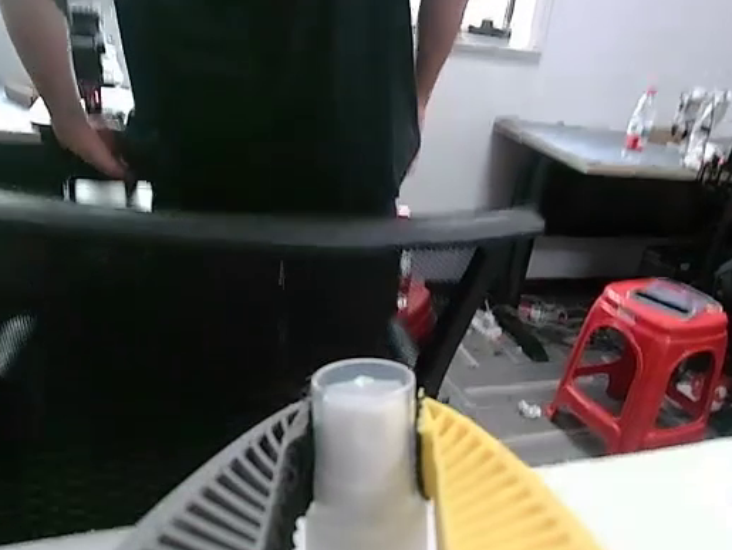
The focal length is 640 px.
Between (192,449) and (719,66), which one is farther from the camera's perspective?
(719,66)

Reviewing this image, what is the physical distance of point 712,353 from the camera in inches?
52.24

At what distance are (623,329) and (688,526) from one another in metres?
0.98

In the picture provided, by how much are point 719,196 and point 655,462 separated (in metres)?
1.30

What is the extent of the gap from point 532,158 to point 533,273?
1.290ft

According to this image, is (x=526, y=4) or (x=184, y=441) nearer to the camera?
(x=184, y=441)

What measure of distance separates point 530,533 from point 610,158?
65.79 inches

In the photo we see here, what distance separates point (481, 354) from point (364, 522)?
66.43 inches

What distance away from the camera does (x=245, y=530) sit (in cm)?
8.8

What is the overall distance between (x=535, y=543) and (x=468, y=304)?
468 millimetres

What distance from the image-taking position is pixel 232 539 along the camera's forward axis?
3.41 inches

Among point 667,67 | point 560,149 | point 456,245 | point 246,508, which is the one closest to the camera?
point 246,508

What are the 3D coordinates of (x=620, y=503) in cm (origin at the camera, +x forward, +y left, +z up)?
(43.9, -17.6, -15.8)

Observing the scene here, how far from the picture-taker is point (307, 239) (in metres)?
0.43

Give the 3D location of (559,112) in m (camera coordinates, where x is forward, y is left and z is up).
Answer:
(2.093, -0.633, 0.531)

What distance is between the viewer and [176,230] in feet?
1.36

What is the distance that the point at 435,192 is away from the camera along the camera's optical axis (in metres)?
2.12

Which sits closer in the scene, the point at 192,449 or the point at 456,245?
the point at 456,245

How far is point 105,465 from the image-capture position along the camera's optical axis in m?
0.59

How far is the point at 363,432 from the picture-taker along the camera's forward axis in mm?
117

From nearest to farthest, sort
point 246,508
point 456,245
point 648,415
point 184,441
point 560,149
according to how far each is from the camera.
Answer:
point 246,508 < point 456,245 < point 184,441 < point 648,415 < point 560,149

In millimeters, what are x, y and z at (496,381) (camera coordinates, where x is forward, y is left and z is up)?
(1664, -342, -279)

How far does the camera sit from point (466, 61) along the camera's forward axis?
198.3 centimetres
